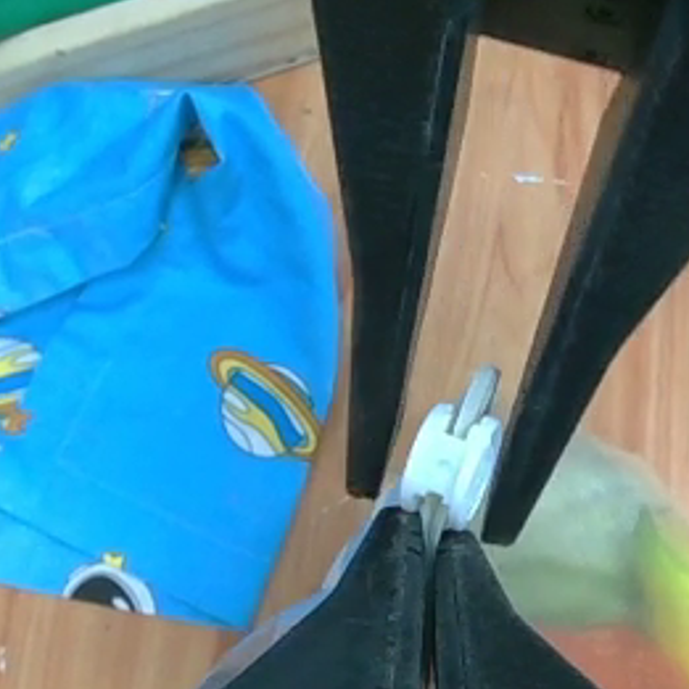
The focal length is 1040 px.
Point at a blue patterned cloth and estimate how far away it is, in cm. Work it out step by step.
Pixel: (101, 352)
Opposite edges: (31, 589), (132, 84)
Apparent size = √((132 - 31)² + (589 - 84)²) = 515 px
Real size ≈ 20.0 cm
Distance from the camera = focal length × real size / apparent size = 1040 × 20.0 / 515 = 40.4 cm
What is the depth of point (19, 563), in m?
0.395
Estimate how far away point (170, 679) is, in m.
0.382
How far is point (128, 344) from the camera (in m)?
0.419
